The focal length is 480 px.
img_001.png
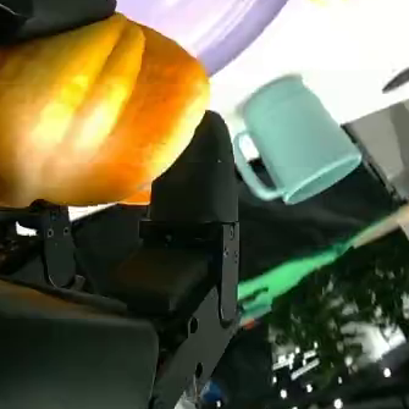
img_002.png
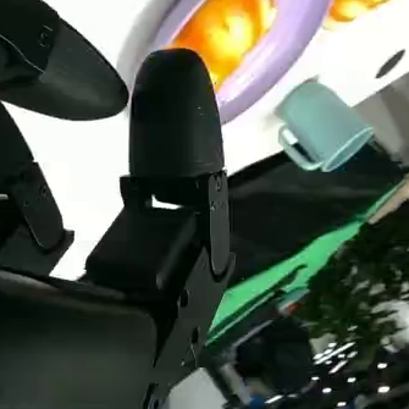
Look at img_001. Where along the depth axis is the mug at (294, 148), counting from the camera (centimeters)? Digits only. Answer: 40.2
